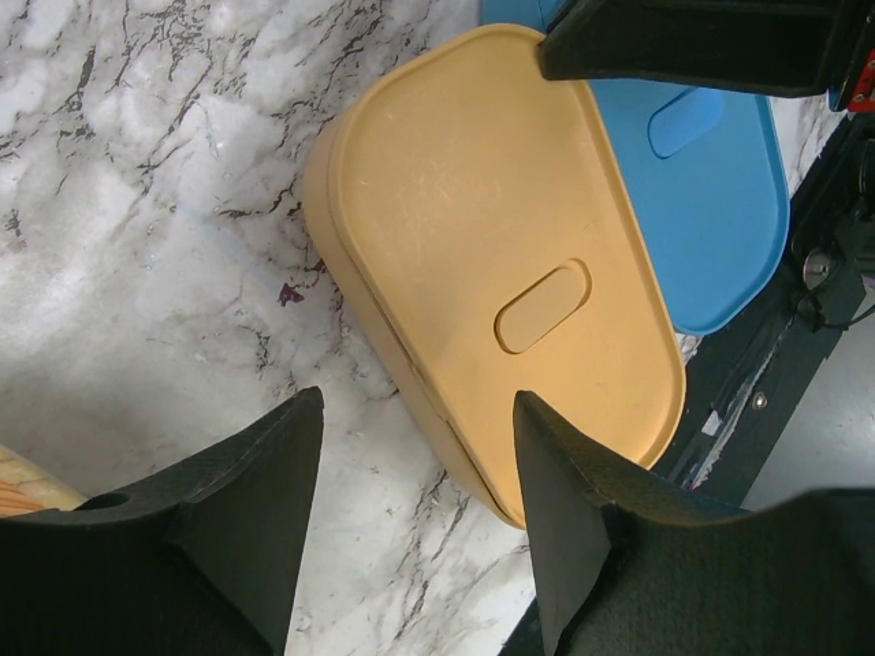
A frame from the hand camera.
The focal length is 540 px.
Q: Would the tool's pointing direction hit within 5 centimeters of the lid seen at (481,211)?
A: Yes.
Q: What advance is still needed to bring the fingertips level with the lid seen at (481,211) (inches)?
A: About 2.5 inches.
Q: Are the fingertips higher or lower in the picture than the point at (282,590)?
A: Higher.
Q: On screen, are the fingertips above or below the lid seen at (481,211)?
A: Below.
